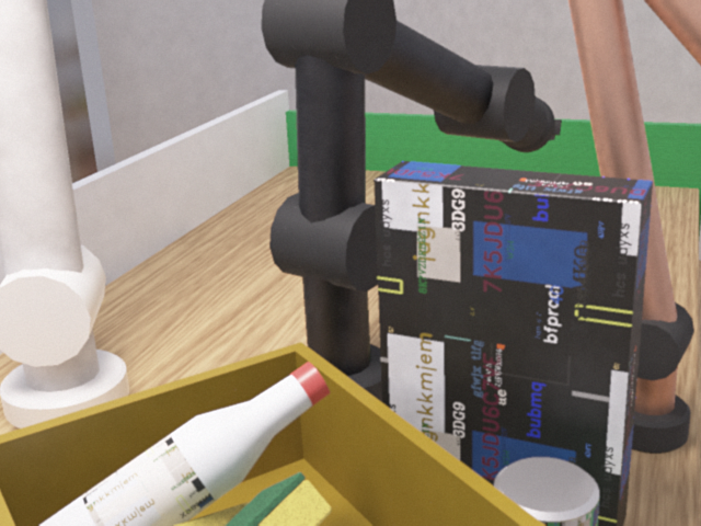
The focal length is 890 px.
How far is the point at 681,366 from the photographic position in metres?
1.01

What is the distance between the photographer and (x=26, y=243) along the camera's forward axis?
89.1 cm

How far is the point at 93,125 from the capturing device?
8.078ft

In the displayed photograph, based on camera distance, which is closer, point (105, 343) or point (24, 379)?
point (24, 379)

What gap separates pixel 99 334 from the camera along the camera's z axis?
116.1cm

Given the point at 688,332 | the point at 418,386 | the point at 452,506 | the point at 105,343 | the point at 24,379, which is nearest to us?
the point at 452,506

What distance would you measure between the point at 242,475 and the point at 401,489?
5.10 inches

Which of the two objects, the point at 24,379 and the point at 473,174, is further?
the point at 24,379

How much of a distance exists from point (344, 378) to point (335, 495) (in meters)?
0.12

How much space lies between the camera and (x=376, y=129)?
1.80 metres

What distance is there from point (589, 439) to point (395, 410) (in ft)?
0.54

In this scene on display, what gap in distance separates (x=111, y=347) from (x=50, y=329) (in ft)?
0.72

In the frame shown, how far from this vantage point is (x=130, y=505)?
0.63 meters

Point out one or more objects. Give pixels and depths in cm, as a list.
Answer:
- box (515,315): 67.9 cm
- bottle (195,460): 64.3 cm

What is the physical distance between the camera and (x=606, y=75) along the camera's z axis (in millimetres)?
763

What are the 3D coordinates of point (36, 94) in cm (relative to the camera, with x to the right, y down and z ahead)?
(-29.7, -15.9, 85.0)

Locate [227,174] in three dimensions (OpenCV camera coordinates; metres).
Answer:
(-0.226, -0.162, 1.641)

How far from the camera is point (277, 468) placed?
0.85 meters
